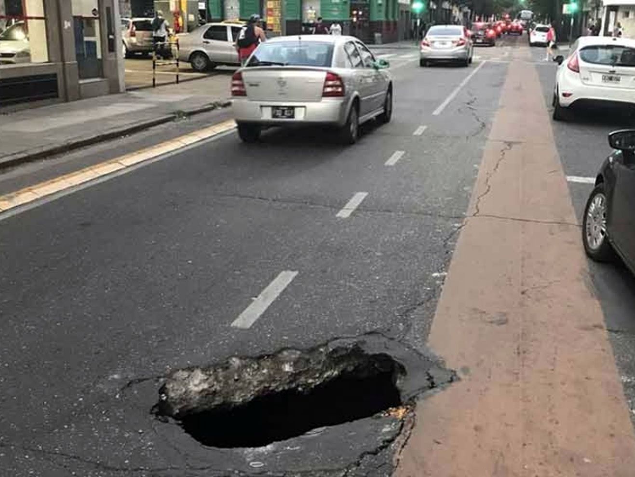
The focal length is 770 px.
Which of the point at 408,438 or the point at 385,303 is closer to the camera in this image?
the point at 408,438

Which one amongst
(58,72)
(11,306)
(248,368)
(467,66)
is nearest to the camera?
(248,368)

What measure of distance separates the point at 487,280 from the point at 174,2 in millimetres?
30413

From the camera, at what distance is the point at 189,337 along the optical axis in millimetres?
4744

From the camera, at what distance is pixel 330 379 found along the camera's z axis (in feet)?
14.5

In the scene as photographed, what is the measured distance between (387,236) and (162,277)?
218 cm

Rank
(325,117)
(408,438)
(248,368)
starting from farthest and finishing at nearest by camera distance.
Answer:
(325,117) > (248,368) > (408,438)

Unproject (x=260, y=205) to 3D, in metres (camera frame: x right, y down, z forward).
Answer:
(-0.60, -0.34, 8.02)

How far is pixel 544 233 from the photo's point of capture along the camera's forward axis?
23.6 ft

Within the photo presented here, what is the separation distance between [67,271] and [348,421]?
2.94 meters

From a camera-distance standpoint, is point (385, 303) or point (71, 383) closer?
point (71, 383)

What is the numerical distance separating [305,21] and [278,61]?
135 feet

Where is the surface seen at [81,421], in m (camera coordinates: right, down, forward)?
(-1.16, 0.90, 3.79)

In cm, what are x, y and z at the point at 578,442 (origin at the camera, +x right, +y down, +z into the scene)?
(124, 97, 363)

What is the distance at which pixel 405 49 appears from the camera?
48.0 metres

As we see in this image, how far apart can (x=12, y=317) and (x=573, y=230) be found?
5.02 meters

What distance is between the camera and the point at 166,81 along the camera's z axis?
2188 centimetres

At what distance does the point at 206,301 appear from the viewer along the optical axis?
211 inches

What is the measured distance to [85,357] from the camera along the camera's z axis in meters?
4.47

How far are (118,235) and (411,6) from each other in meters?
65.7

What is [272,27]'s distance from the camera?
138 ft

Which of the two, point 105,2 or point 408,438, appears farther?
point 105,2

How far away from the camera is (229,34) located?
26116mm
